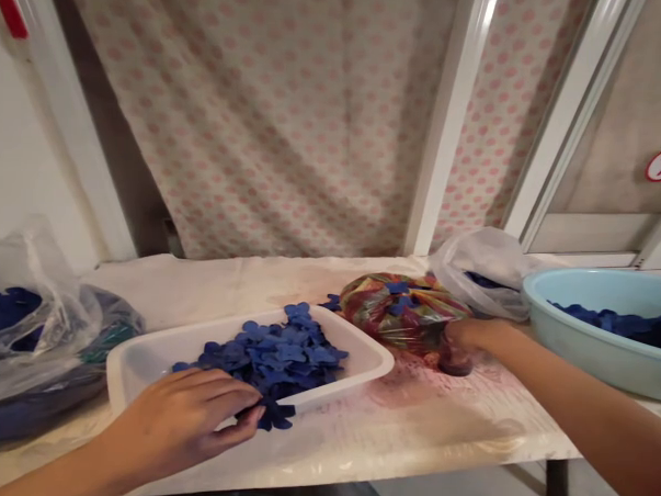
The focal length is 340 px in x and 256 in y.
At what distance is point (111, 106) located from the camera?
32.19 inches

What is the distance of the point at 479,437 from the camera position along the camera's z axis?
0.320 m

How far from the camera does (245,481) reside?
0.843 ft

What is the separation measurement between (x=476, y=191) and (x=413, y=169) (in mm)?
222

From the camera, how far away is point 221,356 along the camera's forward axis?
0.418m

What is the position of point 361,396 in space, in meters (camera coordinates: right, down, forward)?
(0.038, 0.235, 0.374)

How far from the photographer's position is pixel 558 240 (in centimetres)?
209.4

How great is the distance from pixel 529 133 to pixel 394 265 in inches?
22.09

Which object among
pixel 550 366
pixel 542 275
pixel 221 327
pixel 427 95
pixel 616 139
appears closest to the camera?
pixel 550 366

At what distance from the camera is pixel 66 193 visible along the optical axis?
75.3 cm

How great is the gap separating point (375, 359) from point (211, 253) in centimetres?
79.2

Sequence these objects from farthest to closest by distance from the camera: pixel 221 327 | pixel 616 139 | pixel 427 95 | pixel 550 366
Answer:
pixel 616 139 → pixel 427 95 → pixel 221 327 → pixel 550 366

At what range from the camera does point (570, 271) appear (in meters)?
0.546

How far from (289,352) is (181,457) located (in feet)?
0.727

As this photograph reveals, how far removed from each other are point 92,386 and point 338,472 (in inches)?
11.23

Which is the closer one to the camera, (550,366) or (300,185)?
(550,366)

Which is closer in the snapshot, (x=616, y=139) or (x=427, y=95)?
(x=427, y=95)

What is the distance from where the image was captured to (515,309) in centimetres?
55.7

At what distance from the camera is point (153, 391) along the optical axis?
0.700 ft

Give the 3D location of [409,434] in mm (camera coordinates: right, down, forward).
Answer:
(85, 259, 318)

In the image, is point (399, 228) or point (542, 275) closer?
point (542, 275)

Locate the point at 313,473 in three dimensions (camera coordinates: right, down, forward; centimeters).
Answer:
(-1.6, 27.6, 26.9)

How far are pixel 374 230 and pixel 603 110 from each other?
0.667 m
